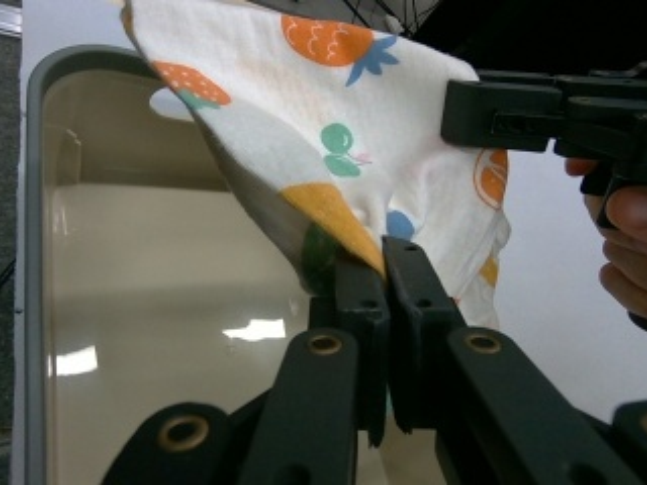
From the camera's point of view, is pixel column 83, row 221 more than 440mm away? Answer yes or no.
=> No.
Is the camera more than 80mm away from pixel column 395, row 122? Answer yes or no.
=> Yes.
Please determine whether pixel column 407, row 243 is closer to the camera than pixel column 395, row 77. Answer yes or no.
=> Yes.
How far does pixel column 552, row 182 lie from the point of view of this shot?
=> Depth: 615mm.
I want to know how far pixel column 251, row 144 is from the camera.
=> Roughly 99mm from the viewpoint.
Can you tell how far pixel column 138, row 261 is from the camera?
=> It's 256mm away.
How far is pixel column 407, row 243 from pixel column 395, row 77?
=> Close to 81mm.
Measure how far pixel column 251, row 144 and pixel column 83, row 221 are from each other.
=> Estimated: 197mm.
